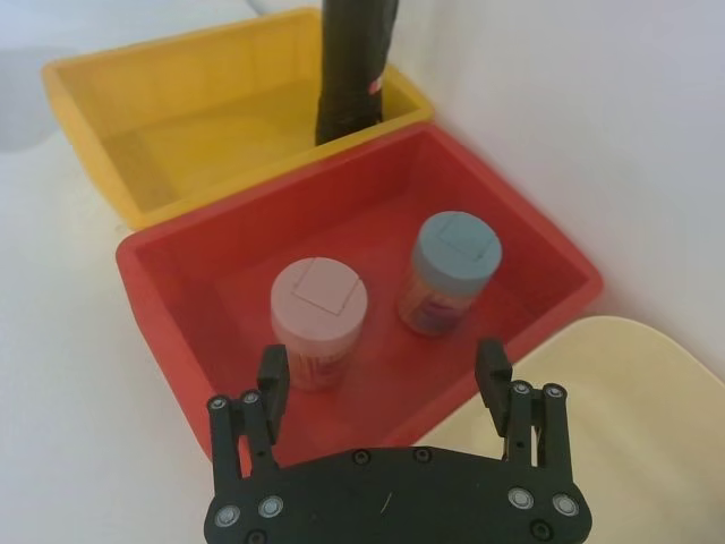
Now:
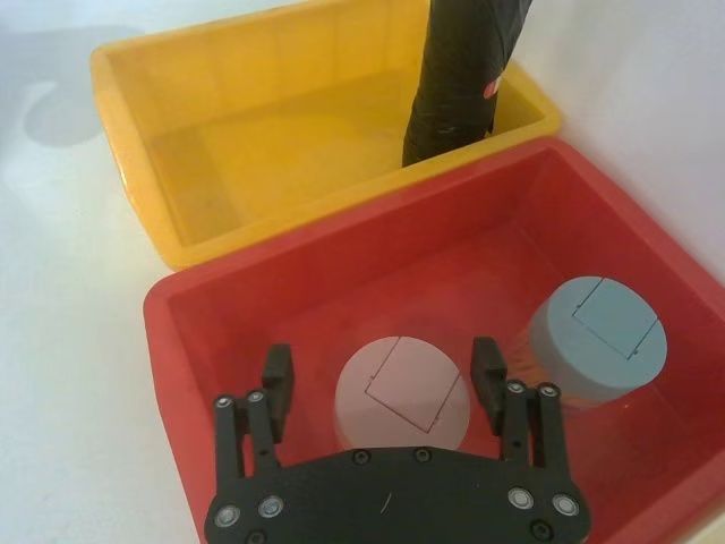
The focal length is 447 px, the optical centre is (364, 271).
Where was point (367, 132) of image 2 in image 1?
[286, 130]
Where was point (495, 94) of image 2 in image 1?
[379, 91]
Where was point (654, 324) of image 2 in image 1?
[492, 238]
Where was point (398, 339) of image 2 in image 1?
[313, 259]
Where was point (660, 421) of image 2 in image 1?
[521, 324]
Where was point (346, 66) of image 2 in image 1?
[264, 77]
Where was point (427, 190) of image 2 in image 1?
[333, 163]
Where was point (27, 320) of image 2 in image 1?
out of view
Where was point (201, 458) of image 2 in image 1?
[174, 354]
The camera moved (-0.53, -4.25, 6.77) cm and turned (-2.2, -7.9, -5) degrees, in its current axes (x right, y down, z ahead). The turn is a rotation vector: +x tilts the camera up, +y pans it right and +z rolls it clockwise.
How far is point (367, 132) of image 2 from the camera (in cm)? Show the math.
Same point in image 1: (286, 130)
Lens distortion: small
Corrected for the turn = (286, 130) rotated by (2.2, 7.9, 5) degrees = (361, 109)
Shift in y = 109 - 132 = -23 px
Pixels from centre = 109 - 271 = -162 px
Depth = (focal length · move down - pixels from centre · move ahead) / shift = (447 · (-4.25) - (-162) · 6.77) / (-23) = (-1899.75 - (-1096.74)) / (-23) = -803.01 / (-23) = 34.9 cm
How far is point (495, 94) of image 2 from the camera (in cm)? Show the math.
Same point in image 1: (379, 91)
Lens distortion: small
Corrected for the turn = (379, 91) rotated by (2.2, 7.9, 5) degrees = (459, 72)
Shift in x = 459 - 495 = -36 px
Pixels from centre = 459 - 364 = 95 px
Depth = (focal length · move right - pixels from centre · move ahead) / shift = (447 · (-0.53) - 95 · 6.77) / (-36) = (-236.91 - 643.15) / (-36) = -880.06 / (-36) = 24.4 cm
